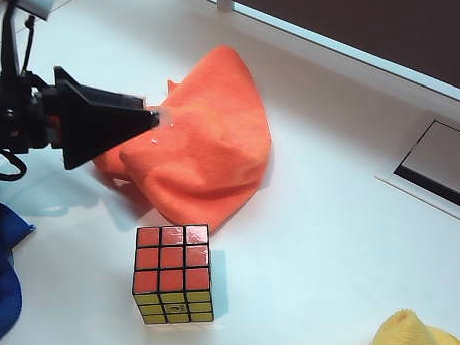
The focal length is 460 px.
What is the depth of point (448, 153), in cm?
46.1
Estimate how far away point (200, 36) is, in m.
0.608
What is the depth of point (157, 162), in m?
0.415
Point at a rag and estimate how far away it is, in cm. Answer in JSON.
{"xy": [201, 153], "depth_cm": 42.4}
